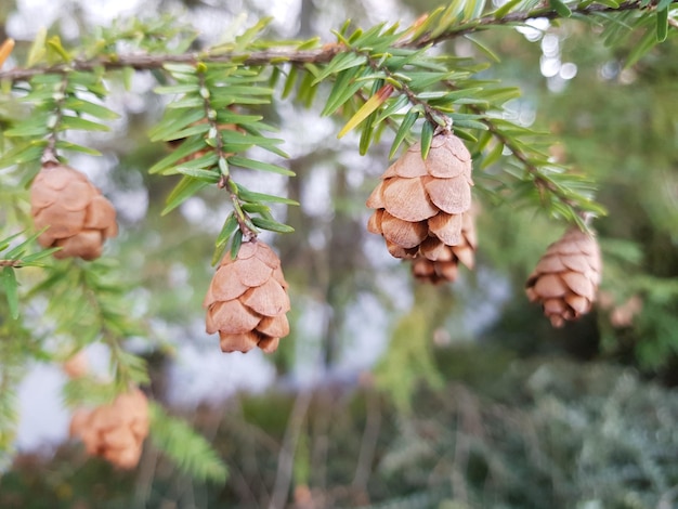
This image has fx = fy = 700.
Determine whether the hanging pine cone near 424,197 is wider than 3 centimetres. Nope.
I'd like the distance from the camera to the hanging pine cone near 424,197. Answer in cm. 11.2 centimetres.
